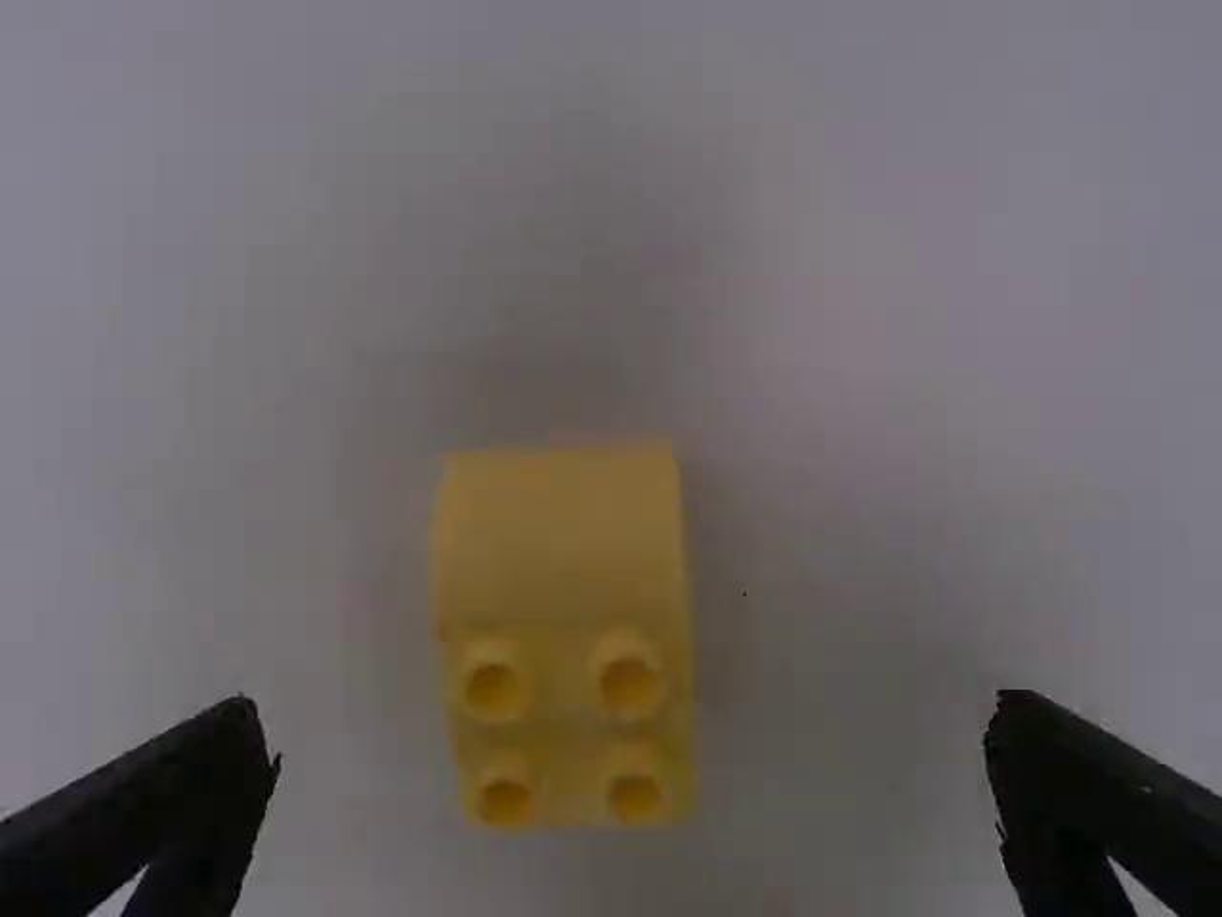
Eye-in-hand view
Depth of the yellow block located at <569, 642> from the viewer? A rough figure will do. Close to 9 centimeters.
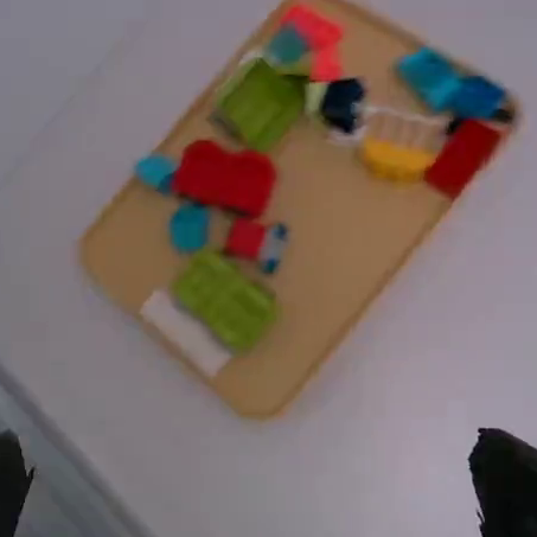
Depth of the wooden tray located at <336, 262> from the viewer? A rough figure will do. Close to 42 centimeters.
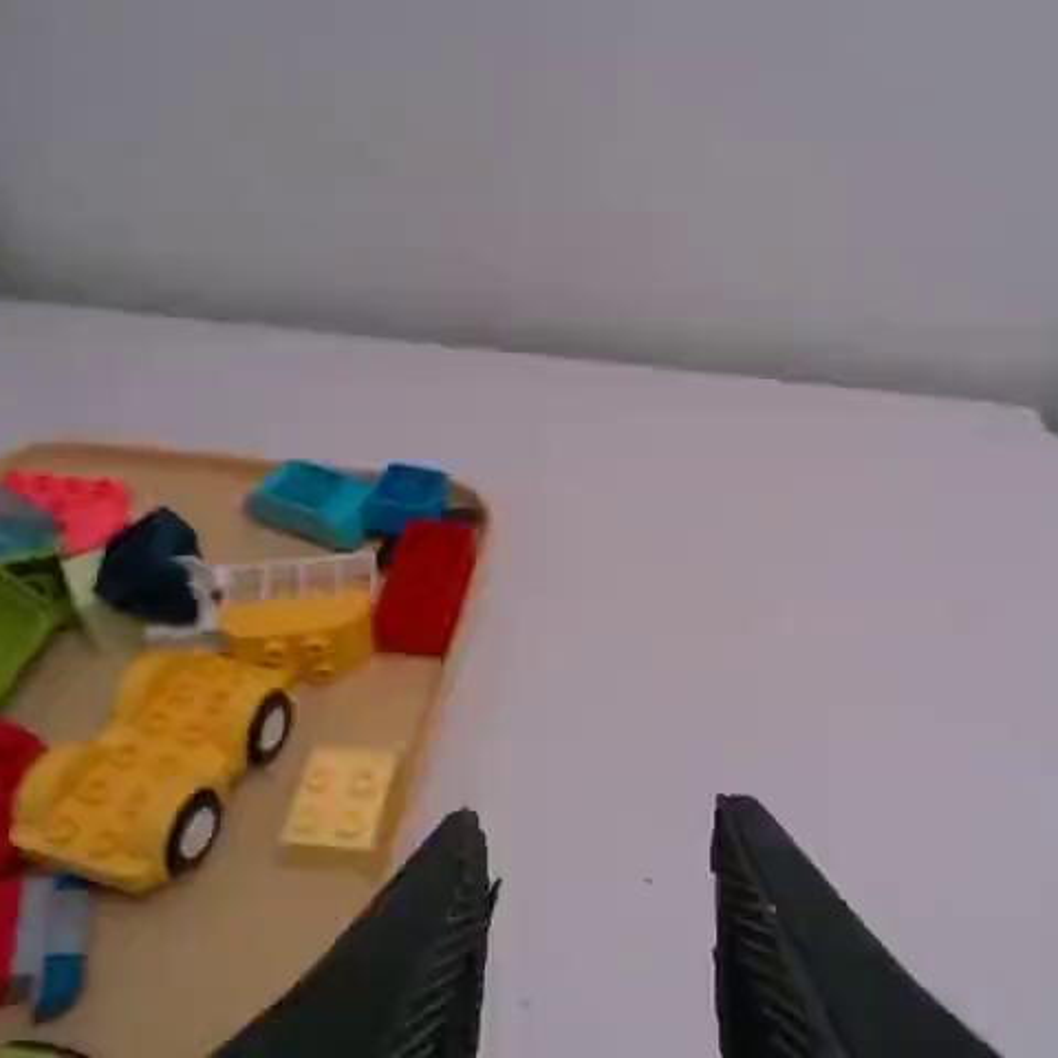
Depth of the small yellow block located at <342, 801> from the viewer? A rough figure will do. Close to 31 centimeters.
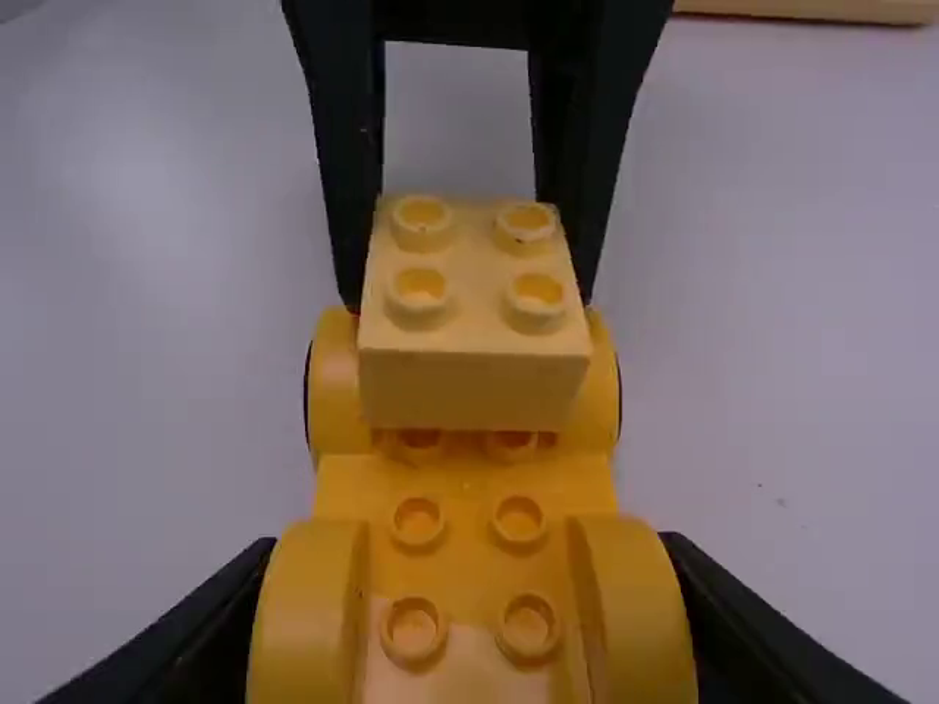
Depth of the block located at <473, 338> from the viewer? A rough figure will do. Close to 8 centimeters.
